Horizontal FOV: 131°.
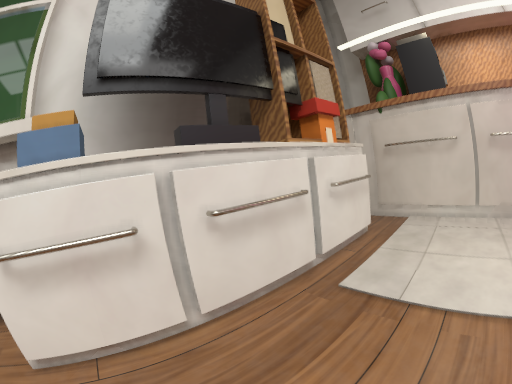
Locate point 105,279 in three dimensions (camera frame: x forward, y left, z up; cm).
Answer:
(44.3, 37.8, -22.0)

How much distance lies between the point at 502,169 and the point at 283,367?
5.429ft

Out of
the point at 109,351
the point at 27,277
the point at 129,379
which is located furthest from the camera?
the point at 109,351

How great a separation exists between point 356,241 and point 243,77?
3.496 feet

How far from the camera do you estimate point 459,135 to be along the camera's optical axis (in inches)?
40.02

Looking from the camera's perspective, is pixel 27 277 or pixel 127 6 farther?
pixel 127 6

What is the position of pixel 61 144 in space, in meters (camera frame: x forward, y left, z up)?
(0.464, 0.563, 0.138)

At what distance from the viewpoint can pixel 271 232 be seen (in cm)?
77.4

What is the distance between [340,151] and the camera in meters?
1.126

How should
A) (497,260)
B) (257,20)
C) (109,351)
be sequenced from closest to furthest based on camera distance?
(109,351), (497,260), (257,20)

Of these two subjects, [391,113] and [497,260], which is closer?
[497,260]

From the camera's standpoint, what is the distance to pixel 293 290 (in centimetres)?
80.0

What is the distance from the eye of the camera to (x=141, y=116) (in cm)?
100.1

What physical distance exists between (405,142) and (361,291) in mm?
1171

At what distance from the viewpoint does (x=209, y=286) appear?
62.3 centimetres

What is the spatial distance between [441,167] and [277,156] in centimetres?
124.5

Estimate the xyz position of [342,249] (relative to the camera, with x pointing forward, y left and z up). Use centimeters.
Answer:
(112.2, -46.9, -31.2)

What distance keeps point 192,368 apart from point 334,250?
88.0cm

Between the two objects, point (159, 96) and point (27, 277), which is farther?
point (159, 96)

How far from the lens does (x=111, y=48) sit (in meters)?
0.553

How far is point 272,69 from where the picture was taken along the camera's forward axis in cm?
98.5

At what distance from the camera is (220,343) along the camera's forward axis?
1.757 ft

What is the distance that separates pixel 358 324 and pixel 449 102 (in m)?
1.514
